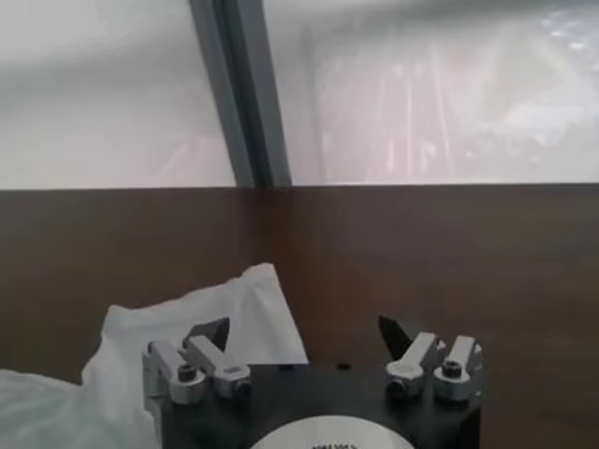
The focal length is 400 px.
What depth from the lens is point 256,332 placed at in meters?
0.303

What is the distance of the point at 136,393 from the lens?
0.878 feet

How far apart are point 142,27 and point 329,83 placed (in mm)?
298

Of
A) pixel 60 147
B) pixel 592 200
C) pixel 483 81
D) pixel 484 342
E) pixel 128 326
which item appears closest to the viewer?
pixel 484 342

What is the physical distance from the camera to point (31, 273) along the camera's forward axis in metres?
0.416

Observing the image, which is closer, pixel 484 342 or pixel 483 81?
pixel 484 342

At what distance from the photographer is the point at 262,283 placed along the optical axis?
0.338m

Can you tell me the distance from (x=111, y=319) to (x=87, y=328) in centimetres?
3.0

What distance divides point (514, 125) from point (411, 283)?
0.393m

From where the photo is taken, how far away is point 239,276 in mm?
367

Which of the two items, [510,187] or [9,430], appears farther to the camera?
[510,187]

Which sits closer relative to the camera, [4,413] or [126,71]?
[4,413]

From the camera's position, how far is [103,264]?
411 millimetres

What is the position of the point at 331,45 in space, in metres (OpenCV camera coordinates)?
(0.045, -0.257, 0.582)

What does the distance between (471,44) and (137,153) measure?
0.569m

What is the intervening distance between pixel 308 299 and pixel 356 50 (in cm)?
40.3

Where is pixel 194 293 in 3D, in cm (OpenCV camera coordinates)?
(-9.2, 6.0, 34.8)

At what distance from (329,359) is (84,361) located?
194mm

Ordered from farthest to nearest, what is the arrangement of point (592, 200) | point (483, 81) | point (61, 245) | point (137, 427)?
point (483, 81) → point (61, 245) → point (592, 200) → point (137, 427)

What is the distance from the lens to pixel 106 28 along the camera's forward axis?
61.2 centimetres

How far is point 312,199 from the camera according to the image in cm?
45.4

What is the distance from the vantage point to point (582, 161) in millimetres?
602

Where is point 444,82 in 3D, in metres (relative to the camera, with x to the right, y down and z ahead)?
(0.206, -0.202, 0.581)
